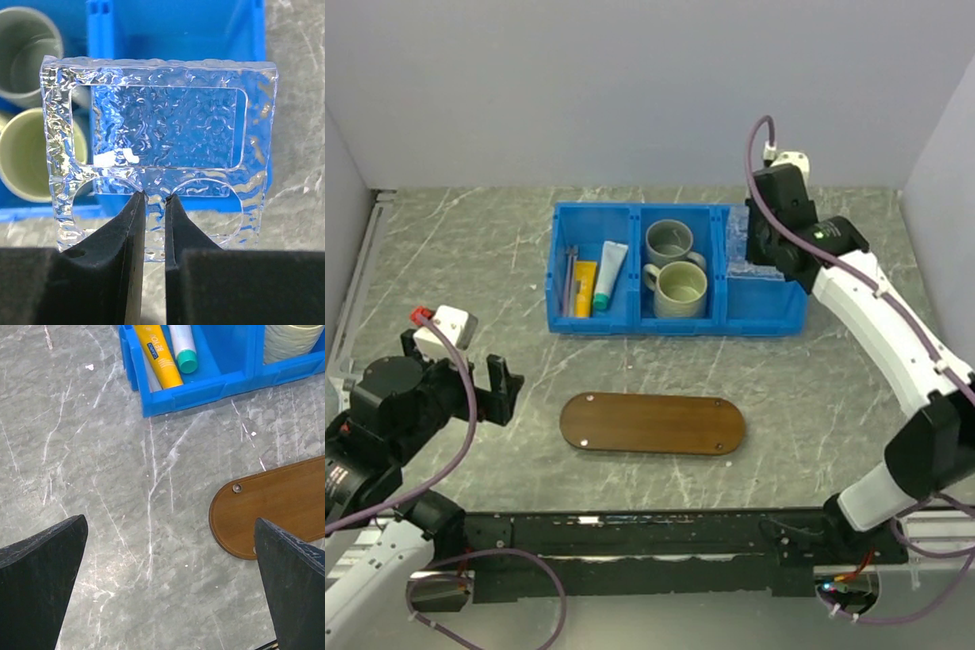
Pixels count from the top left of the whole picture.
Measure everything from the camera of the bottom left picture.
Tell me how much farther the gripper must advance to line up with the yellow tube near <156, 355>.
328 mm
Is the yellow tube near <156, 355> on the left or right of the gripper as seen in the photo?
Left
